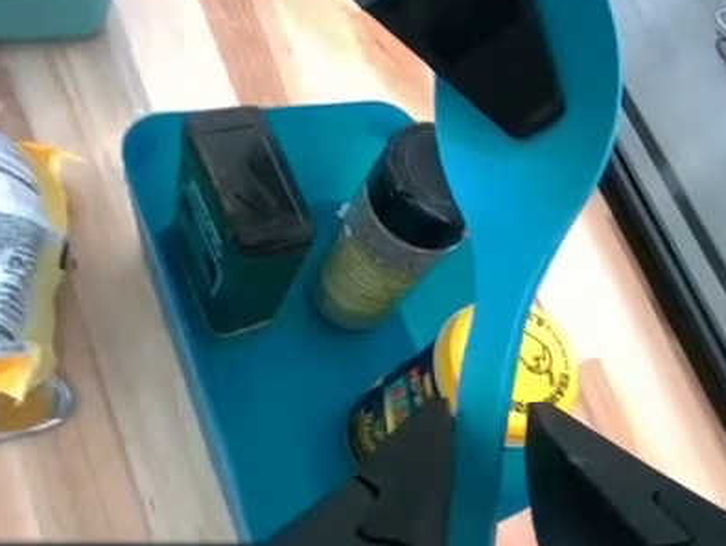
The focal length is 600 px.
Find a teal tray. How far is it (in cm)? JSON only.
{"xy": [269, 391], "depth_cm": 26.9}
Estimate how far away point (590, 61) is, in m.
0.104
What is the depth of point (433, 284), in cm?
32.9
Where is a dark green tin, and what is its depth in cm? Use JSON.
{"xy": [240, 218], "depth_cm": 20.2}
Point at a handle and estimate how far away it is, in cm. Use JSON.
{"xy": [472, 451], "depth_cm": 9.8}
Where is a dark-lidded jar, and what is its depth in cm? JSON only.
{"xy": [387, 229], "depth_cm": 22.3}
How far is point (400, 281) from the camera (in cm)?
24.8
